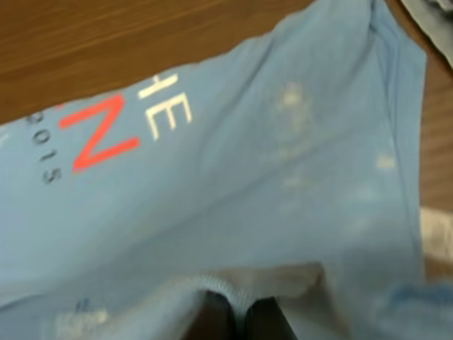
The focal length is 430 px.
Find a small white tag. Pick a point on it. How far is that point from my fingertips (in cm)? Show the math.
Where the fingertips would meet: pixel (236, 307), depth ≈ 9.5 cm
Small white tag: pixel (441, 225), depth ≈ 25.2 cm
Forward = object depth - fingertip depth = 25.2 - 9.5 = 15.7 cm
Right of the fingertips ≈ 12.0 cm
Down from the fingertips ≈ 1.0 cm
Total distance = √(forward² + right² + down²) = √(15.7² + 12.0² + 1.0²) = 19.8 cm
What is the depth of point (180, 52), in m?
0.33
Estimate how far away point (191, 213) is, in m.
0.29
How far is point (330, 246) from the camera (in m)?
0.27
